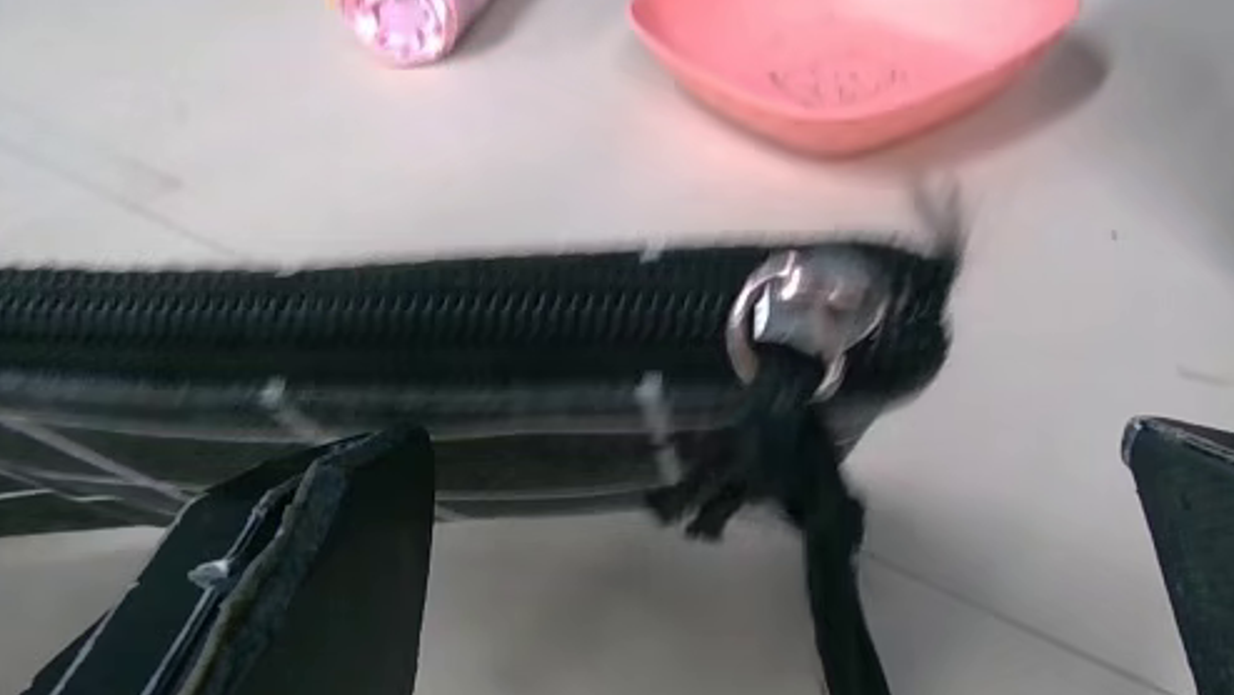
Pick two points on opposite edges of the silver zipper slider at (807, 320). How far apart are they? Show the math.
Real span ≈ 1.1 cm
Edges: (744, 284), (853, 346)
Apparent span = √((853 - 744)² + (346 - 284)²) = 125 px
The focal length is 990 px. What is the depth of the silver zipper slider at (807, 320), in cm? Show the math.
Depth = focal length · real span / apparent span = 990 · 1.1 / 125 = 8.7 cm
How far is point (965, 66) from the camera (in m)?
0.355
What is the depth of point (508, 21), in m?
0.446
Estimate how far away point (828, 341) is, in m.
0.087
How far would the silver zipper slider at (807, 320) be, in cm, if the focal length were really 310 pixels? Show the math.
Depth = focal length · real span / apparent span = 310 · 1.1 / 125 = 2.7 cm
